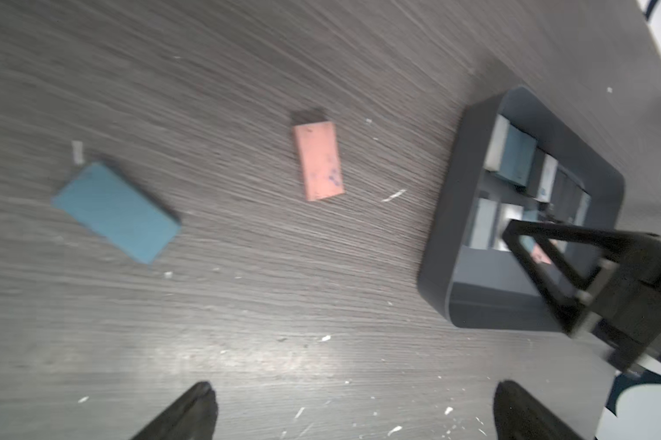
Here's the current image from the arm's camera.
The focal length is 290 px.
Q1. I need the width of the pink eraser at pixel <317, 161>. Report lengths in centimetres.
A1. 2.5 centimetres.

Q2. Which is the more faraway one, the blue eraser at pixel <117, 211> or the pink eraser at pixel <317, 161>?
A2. The pink eraser.

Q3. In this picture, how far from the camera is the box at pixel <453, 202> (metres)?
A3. 0.238 metres.

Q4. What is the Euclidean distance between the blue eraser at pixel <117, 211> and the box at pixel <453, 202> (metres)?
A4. 0.221 metres.

